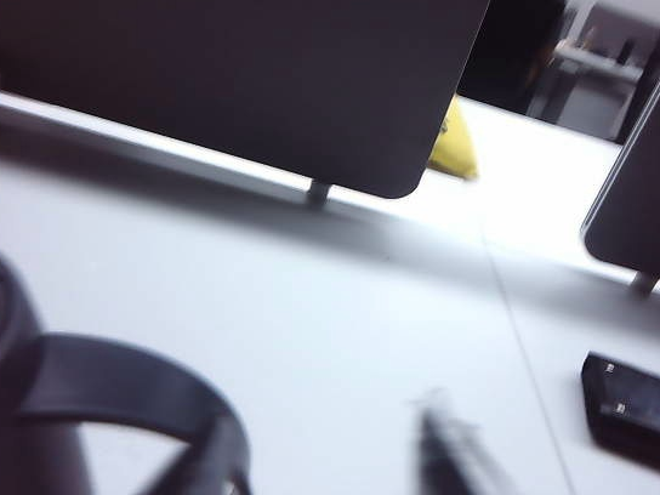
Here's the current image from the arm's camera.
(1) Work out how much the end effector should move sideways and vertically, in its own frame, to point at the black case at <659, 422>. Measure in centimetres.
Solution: Right by 20.8 centimetres / down by 26.2 centimetres
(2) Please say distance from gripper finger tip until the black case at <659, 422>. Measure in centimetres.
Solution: Approx. 38.9 centimetres
